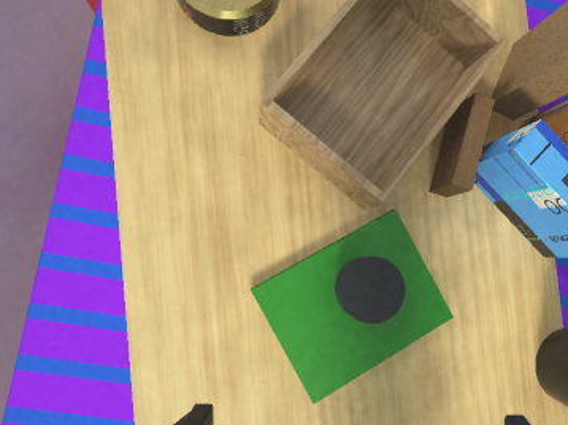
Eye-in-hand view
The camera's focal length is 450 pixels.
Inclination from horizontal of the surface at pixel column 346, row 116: 0 degrees
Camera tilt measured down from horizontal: 83 degrees
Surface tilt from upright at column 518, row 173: 0 degrees
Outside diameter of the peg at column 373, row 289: 5.1 cm
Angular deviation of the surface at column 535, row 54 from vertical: 0 degrees
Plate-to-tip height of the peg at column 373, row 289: 2.0 cm
